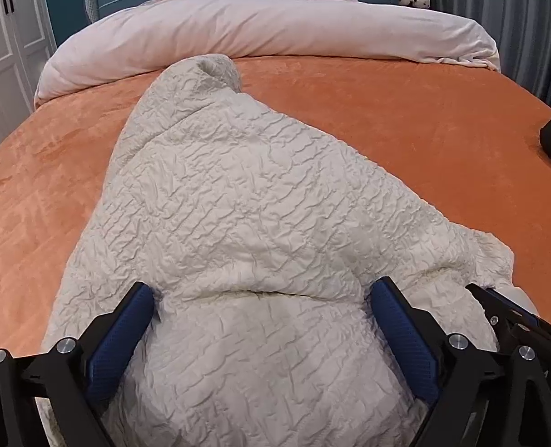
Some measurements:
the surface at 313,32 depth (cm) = 61.6
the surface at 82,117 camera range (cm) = 50.4
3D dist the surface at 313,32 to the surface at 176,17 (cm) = 38.8
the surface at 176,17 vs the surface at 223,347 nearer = surface at 223,347
